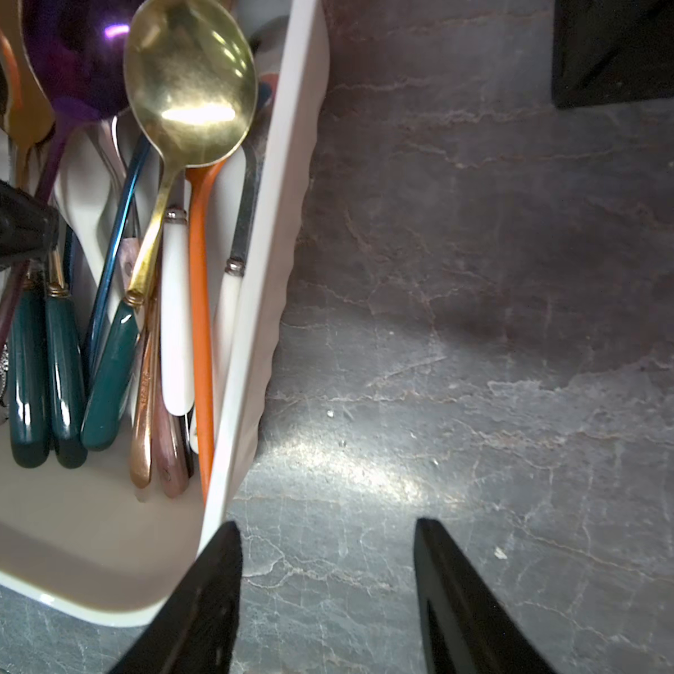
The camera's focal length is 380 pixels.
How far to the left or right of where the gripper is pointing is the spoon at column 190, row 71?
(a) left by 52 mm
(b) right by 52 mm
(a)
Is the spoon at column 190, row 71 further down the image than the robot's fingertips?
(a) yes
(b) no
(b)
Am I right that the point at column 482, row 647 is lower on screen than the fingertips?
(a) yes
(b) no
(a)
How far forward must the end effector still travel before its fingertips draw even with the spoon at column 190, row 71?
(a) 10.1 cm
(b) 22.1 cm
(a)
